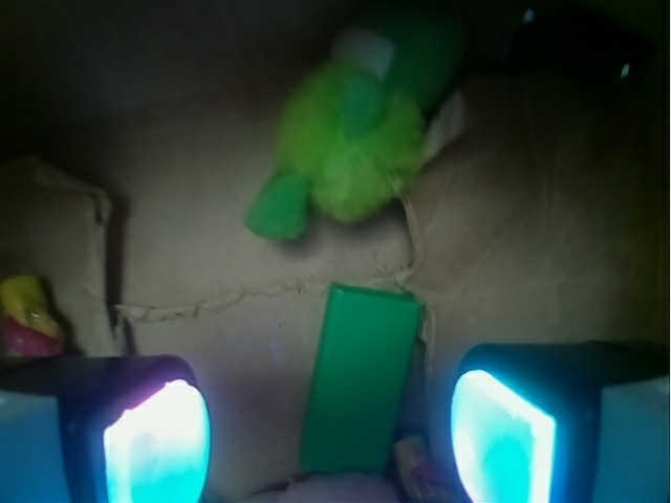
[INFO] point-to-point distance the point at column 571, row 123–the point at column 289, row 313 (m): 0.120
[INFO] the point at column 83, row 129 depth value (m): 0.113
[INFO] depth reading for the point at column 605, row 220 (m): 0.116
